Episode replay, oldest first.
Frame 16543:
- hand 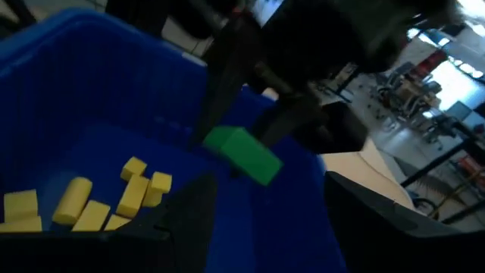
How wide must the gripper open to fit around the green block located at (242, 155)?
Approximately 0.017 metres.
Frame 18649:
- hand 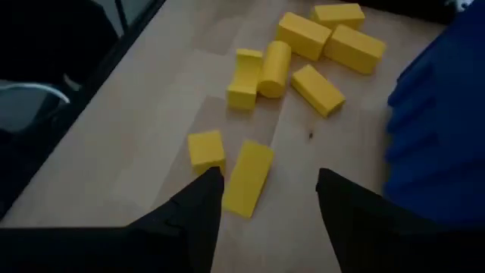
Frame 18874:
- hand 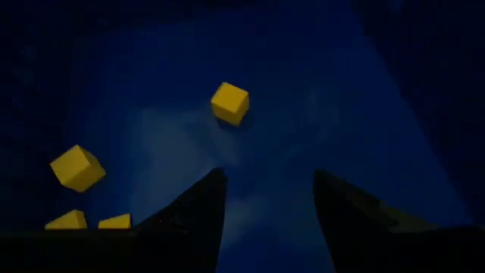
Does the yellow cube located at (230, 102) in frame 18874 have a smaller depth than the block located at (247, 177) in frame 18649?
No.
